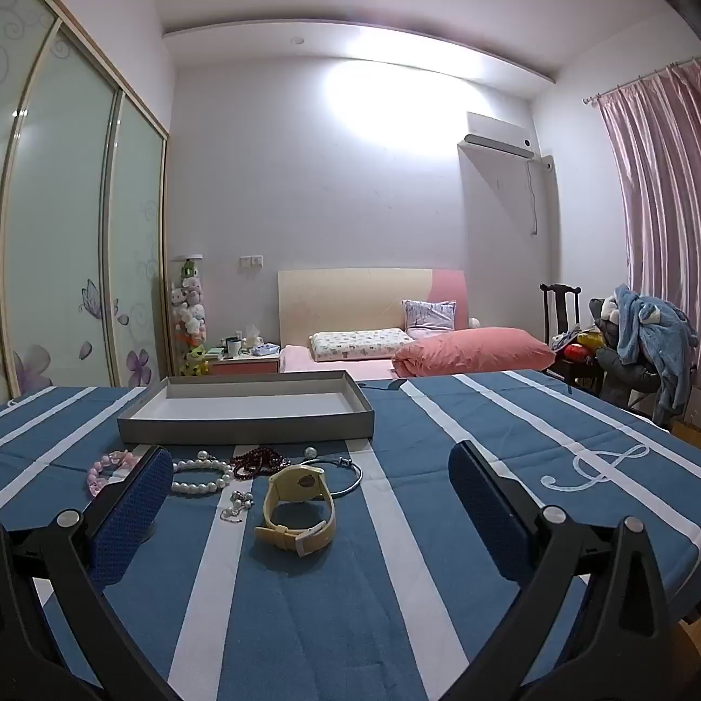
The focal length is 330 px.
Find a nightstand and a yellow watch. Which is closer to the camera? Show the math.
Nightstand: at (247, 363), depth ≈ 216.2 cm
Yellow watch: at (298, 483), depth ≈ 25.8 cm
Compare the depths: 25.8 < 216.2
Closer to the camera: yellow watch
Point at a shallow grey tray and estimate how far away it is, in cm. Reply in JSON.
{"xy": [291, 407], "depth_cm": 51.1}
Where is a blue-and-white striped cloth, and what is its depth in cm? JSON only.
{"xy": [385, 614], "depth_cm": 14.7}
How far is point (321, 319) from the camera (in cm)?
242.0
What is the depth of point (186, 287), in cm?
218.7
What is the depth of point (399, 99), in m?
2.22
